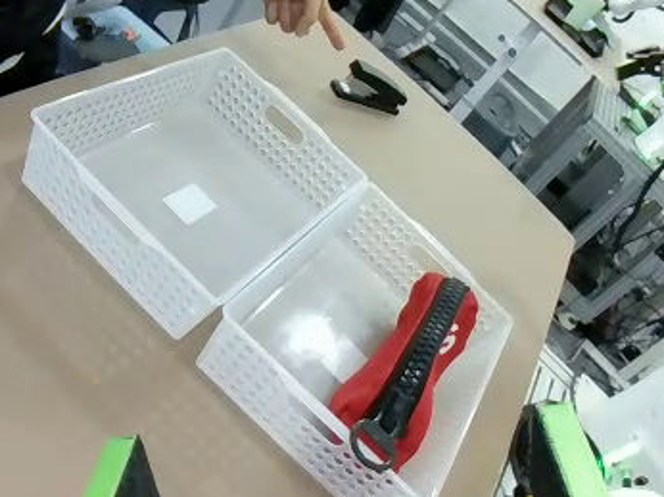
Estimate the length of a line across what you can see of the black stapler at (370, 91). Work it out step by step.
True size ≈ 8.6 cm
Edges: (349, 78), (398, 109)
Size in pixels = √((398 − 349)² + (109 − 78)²) = 58 px
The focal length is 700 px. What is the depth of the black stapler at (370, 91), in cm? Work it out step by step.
Distance from the camera = focal length × true size ÷ size in pixels = 700 × 8.6 ÷ 58 = 103.8 cm
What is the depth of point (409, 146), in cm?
97.7
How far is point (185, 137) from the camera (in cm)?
71.5
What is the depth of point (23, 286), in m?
0.505
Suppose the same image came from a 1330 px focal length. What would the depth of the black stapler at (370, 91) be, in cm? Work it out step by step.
Distance from the camera = focal length × true size ÷ size in pixels = 1330 × 8.6 ÷ 58 = 197.2 cm
